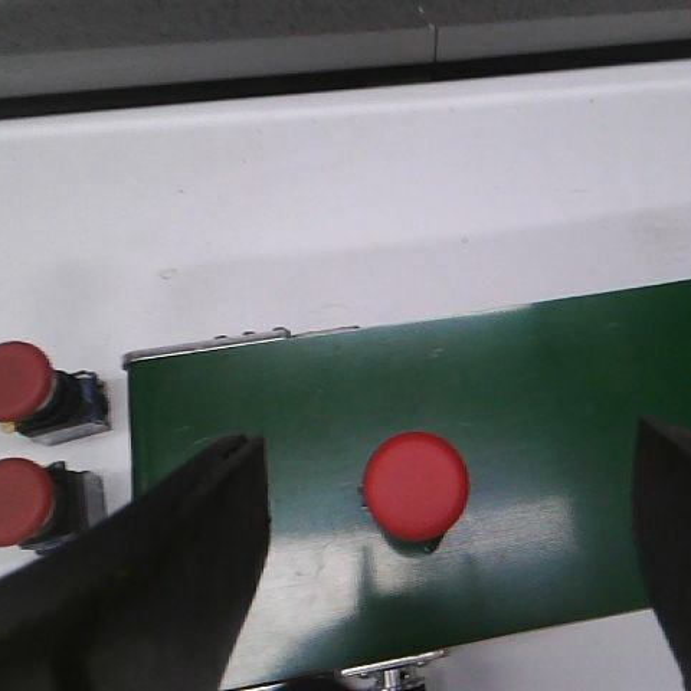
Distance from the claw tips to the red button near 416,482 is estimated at 15.2 centimeters.
